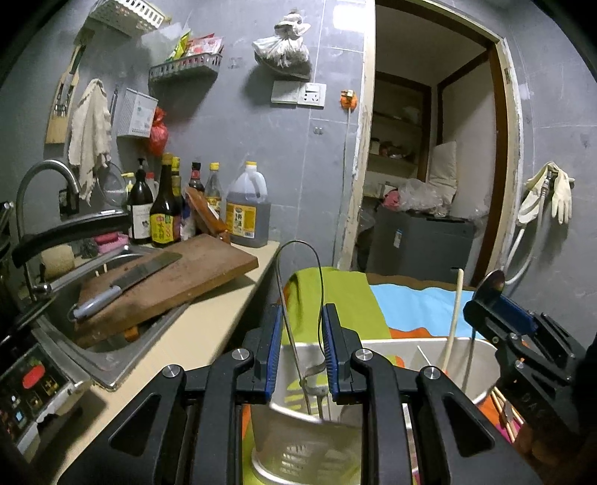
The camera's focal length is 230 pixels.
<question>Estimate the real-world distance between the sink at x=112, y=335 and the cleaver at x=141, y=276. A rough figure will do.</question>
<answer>15 centimetres</answer>
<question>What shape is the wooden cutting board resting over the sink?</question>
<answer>The cutting board is roughly rectangular.</answer>
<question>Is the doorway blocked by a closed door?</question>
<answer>No, it's open.</answer>
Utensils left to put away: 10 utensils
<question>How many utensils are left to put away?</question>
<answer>There are 10 utensils left to put away.</answer>
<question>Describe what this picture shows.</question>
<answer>A robot gripper reaches toward a white utensil basket in a grey-tiled kitchen, with a sink, a cutting board with a knife on it, and several bottles to the left.</answer>
